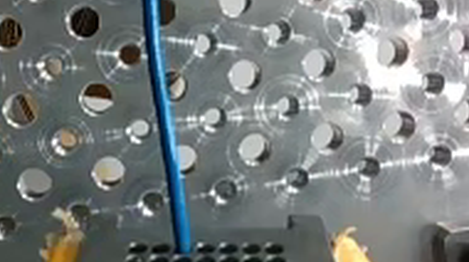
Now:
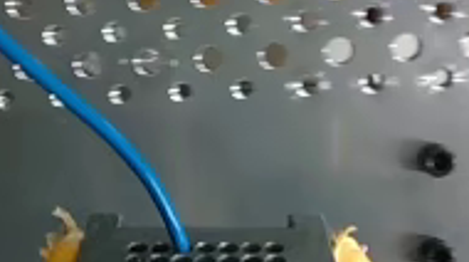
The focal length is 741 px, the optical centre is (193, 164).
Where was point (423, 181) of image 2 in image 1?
out of view
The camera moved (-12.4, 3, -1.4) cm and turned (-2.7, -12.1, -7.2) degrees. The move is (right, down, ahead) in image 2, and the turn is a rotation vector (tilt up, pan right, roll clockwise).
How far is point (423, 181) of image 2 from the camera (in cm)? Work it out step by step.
In image 1: out of view, so can't triangulate
Depth ≈ 23.2 cm
